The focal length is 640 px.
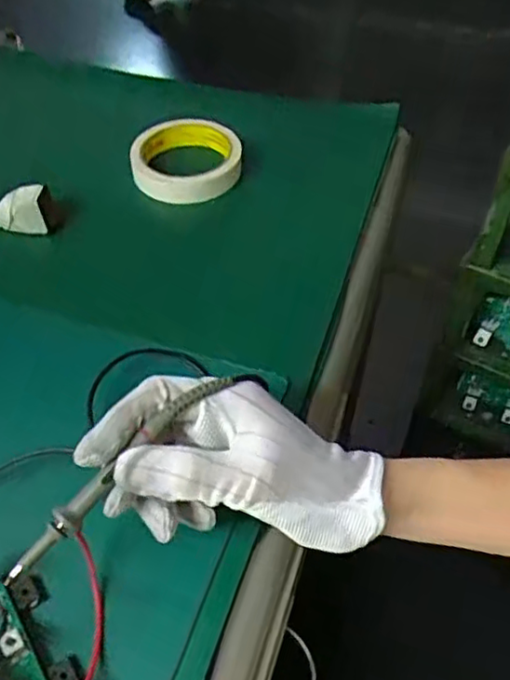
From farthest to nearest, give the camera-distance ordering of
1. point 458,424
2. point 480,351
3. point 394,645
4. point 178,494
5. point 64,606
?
point 458,424 → point 480,351 → point 394,645 → point 64,606 → point 178,494

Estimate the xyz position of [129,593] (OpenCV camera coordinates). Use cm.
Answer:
(-6.4, 13.0, 32.3)

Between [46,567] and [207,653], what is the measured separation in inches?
3.77

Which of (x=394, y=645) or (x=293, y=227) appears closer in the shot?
(x=394, y=645)

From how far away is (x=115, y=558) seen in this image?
32.9 centimetres

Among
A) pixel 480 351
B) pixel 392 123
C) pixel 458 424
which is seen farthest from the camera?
pixel 458 424

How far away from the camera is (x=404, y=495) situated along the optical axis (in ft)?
1.099

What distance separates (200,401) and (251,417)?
1.00 inches

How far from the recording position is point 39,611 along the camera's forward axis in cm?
32.1

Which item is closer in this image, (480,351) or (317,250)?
(480,351)

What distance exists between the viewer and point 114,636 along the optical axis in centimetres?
31.2

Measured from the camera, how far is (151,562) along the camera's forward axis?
12.99 inches

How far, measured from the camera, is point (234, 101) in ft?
2.259

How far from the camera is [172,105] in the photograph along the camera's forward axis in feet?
2.234

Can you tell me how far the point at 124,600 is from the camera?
1.055ft

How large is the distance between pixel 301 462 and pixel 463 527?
11.3 centimetres

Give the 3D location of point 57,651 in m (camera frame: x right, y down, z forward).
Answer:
(-0.098, 0.154, 0.309)

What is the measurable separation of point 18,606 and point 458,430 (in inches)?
23.92

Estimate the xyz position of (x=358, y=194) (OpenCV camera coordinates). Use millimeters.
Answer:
(122, -171, 778)

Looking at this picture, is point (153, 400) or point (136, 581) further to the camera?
point (136, 581)

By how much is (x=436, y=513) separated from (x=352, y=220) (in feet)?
1.749

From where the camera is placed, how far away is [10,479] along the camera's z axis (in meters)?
0.375

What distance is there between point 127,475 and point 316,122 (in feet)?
1.692
